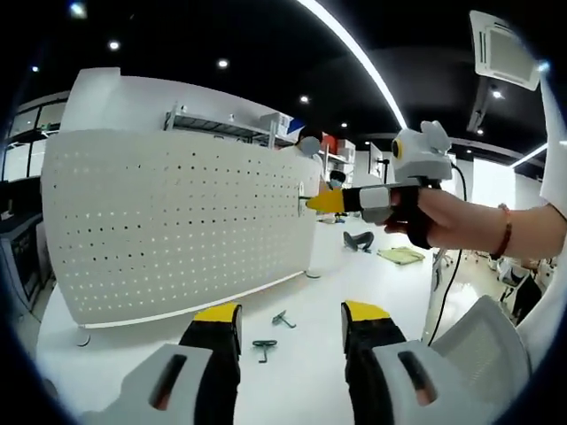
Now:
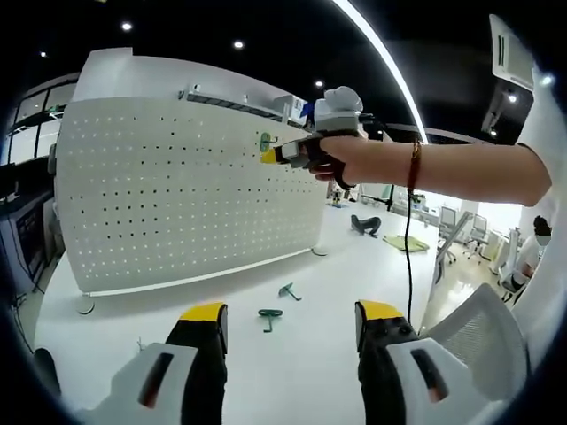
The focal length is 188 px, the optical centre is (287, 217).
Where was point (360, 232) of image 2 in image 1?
[353, 248]
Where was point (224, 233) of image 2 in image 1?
[213, 264]
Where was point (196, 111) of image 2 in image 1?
[176, 141]
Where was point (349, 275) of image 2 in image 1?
[344, 296]
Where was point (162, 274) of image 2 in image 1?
[155, 306]
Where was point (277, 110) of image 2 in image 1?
[264, 128]
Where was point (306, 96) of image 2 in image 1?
[292, 112]
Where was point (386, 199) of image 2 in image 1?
hidden
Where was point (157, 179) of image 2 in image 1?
[141, 214]
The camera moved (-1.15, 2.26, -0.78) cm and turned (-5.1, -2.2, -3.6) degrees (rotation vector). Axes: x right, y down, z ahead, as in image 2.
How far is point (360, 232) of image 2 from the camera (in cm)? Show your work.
Same point in image 1: (353, 248)
Lens distortion: small
Corrected for the turn = (353, 248) rotated by (5.1, 2.2, 3.6) degrees = (359, 236)
Shift in y = 236 − 232 = 4 px, too small to triangulate
Depth ≈ 90.8 cm
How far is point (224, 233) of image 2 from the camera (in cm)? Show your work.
Same point in image 1: (213, 264)
Lens distortion: too large to triangulate
Depth ≈ 39.7 cm
